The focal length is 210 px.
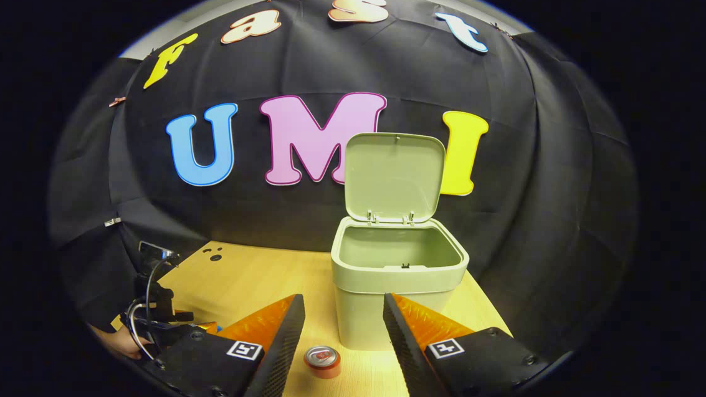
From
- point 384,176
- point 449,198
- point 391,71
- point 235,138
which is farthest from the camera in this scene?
point 449,198

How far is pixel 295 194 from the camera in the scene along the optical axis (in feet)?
1.99

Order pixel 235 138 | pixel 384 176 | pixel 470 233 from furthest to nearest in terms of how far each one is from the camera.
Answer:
pixel 470 233 → pixel 235 138 → pixel 384 176

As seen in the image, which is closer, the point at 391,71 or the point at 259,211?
the point at 391,71

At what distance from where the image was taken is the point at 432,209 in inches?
15.68

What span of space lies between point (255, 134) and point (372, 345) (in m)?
0.67

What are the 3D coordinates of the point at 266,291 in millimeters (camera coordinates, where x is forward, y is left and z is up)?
(503, 261, -316)

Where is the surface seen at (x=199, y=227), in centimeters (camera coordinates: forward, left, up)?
(68.8, 68.1, -13.4)

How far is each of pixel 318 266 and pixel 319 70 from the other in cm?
71.5

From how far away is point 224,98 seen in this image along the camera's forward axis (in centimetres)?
45.0

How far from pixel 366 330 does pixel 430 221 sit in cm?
27.8

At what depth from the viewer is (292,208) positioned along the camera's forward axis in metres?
0.64

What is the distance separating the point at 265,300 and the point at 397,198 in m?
0.48

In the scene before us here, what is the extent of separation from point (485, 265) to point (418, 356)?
89.8 centimetres

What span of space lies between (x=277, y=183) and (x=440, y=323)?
587 millimetres

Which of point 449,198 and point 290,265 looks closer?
point 449,198

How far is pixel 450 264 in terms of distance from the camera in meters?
0.28

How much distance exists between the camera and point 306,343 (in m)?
0.33

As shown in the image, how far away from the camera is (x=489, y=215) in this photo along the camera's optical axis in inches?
24.50

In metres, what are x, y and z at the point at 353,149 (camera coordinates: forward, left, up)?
(0.360, -0.001, 0.103)

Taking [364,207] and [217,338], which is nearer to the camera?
[217,338]

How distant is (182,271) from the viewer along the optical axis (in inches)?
20.52

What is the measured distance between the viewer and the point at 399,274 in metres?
0.22
